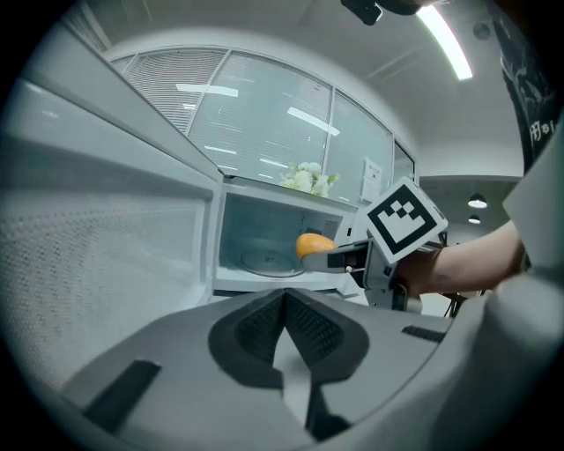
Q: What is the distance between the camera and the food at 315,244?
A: Approximately 22.0 cm
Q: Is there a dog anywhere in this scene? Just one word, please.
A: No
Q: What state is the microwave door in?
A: Wide open
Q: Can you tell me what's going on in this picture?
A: A fisheye view from a gripper shows a white microwave while another gripper, with a black-and-white marker on it and a person's arm behind it, holds an orange item in front of the opening.
